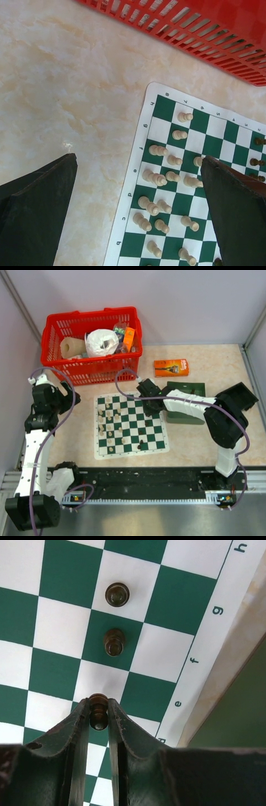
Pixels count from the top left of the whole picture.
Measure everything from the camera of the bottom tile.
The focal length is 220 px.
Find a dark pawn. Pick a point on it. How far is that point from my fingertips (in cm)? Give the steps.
Where the fingertips would meet: pixel (98, 703), depth ≈ 14.9 cm
Dark pawn: pixel (99, 715), depth ≈ 13.7 cm
Forward = object depth − fingertip depth = 13.7 − 14.9 = -1.2 cm
Right of the fingertips ≈ 0.1 cm
Down from the fingertips ≈ 0.6 cm
Straight-line distance = √(forward² + right² + down²) = √((-1.2)² + 0.1² + 0.6²) = 1.3 cm
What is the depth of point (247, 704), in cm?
13.8
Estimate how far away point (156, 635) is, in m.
0.15
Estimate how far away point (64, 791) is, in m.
0.06
